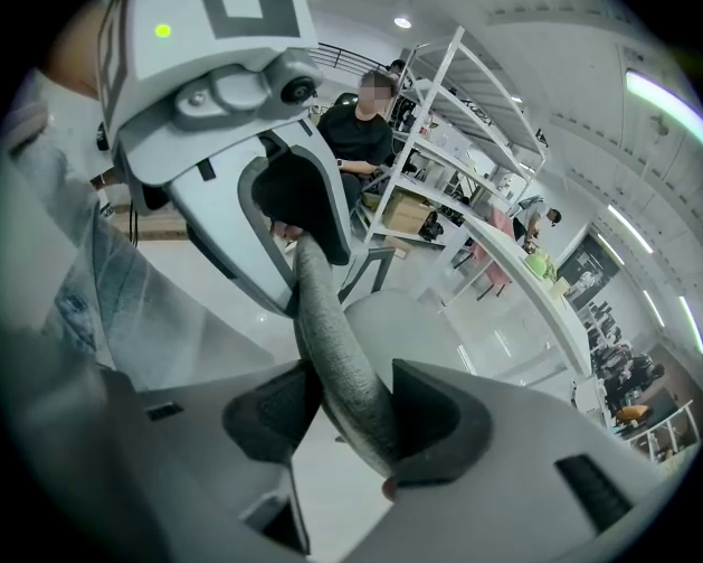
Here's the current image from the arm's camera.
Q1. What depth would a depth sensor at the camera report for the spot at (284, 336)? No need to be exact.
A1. About 848 mm.

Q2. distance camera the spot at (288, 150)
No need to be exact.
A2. Estimated at 81 mm.

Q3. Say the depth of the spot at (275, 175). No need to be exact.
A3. It's roughly 106 mm from the lens.

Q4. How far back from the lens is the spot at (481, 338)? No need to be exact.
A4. It's 1252 mm away.

